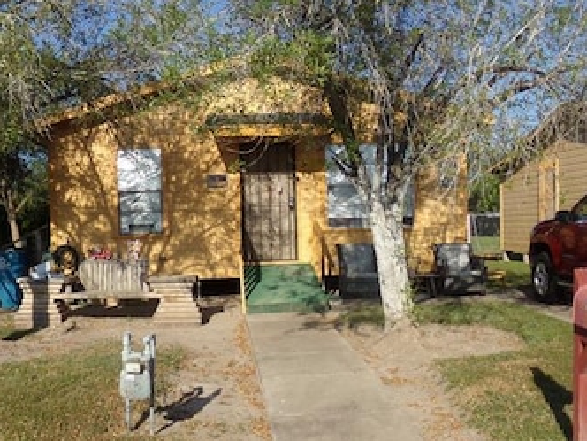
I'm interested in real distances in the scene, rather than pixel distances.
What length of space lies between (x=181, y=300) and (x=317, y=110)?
3.54 meters

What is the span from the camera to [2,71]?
813 cm

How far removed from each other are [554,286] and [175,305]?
5910 millimetres

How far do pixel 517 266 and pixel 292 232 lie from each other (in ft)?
26.2

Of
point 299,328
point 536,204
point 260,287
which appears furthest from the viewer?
point 536,204

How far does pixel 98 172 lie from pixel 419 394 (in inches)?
336

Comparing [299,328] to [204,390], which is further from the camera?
[299,328]

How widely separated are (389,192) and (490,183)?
120 cm

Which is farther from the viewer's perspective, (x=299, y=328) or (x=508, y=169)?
(x=299, y=328)

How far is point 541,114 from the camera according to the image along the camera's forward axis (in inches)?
312

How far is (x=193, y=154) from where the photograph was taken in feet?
45.7

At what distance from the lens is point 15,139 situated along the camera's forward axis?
856cm

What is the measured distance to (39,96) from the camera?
28.4 feet

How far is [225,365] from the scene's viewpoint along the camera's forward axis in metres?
8.47

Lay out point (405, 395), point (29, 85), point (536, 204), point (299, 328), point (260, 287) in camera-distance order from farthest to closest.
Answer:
point (536, 204), point (260, 287), point (299, 328), point (29, 85), point (405, 395)

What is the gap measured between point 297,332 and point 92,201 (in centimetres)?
558

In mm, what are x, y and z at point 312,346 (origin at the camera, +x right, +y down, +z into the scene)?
(214, 1461, 8918)

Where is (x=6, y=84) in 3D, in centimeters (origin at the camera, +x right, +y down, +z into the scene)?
(-303, -142, 825)

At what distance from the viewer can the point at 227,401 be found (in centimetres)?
706

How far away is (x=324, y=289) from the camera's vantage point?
13521 millimetres

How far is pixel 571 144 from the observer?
62.8 feet

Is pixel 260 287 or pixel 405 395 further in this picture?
pixel 260 287

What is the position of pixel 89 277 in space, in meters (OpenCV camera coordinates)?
(-2.92, 0.81, 10.98)
